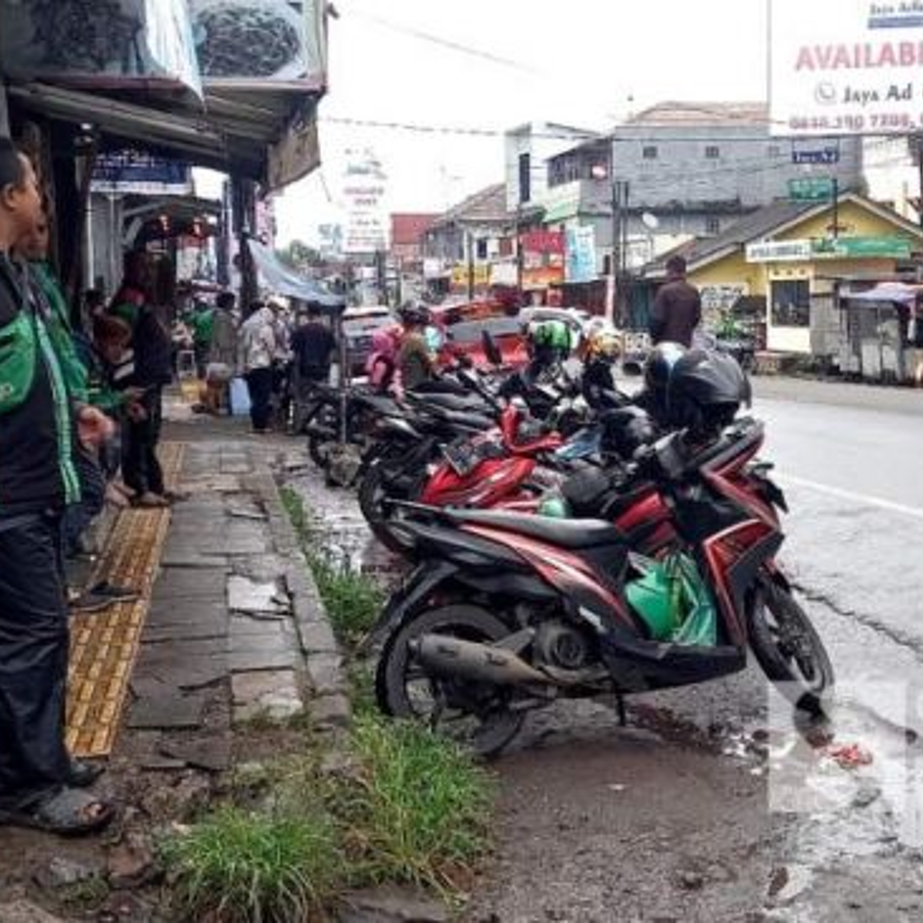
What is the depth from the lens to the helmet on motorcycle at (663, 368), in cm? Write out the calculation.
Edge pixels: (677, 342), (647, 388)
Real size across the line of sight ≈ 23.9 cm
Size in the image = √((677 − 647)² + (388 − 342)²) = 55 px
Focal length ≈ 1480 px
Distance = focal length × real size / size in the image = 1480 × 23.9 / 55 = 643.1 cm
